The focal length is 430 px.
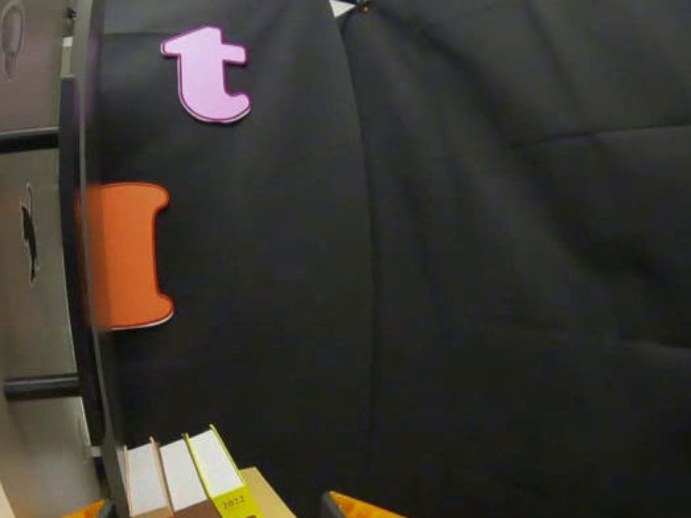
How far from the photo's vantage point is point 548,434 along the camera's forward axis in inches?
26.50

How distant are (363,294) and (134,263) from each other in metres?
0.523

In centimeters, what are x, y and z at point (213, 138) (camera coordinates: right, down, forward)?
(-26.7, -30.3, 84.8)

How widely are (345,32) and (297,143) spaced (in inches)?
20.06

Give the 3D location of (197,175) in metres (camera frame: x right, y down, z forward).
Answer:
(-0.297, -0.204, 0.826)

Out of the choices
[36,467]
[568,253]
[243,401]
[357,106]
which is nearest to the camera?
[36,467]

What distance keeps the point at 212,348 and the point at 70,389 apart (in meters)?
0.740

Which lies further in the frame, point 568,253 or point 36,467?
point 568,253

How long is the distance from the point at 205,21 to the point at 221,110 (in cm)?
30.8

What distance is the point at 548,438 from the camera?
670mm

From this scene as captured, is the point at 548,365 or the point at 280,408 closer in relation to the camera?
the point at 548,365

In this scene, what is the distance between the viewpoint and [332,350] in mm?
949

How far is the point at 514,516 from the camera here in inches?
26.50

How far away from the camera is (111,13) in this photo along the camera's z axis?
0.746m

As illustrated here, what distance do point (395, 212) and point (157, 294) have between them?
0.576 meters

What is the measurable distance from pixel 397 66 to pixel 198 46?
19.23 inches

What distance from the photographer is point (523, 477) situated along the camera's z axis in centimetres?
68.7

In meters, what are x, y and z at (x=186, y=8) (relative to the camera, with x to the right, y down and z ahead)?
(-0.327, -0.738, 0.845)

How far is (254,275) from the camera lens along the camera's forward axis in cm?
87.2

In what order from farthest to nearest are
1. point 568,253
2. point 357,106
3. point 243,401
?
point 357,106, point 243,401, point 568,253

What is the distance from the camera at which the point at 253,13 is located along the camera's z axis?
3.085 feet

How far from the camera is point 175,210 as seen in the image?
0.799 meters

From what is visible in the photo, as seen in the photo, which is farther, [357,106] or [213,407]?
[357,106]
